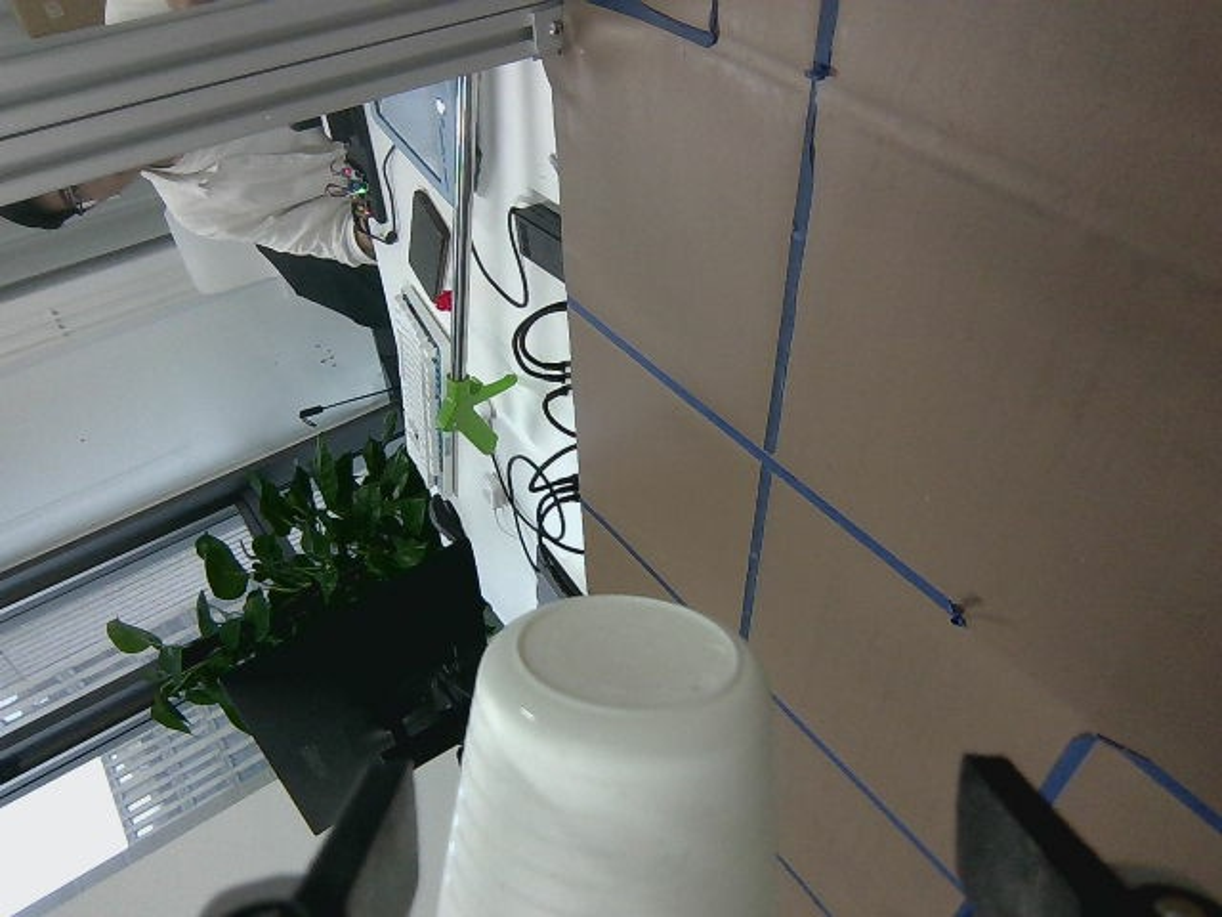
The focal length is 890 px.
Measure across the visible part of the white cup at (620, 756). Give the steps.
True size ≈ 5.8 cm
Edges: (464, 756), (772, 756)
Size in the image = 772 − 464 = 308 px
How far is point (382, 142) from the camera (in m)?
1.131
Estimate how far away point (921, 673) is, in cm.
55.2
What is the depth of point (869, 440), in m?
0.496
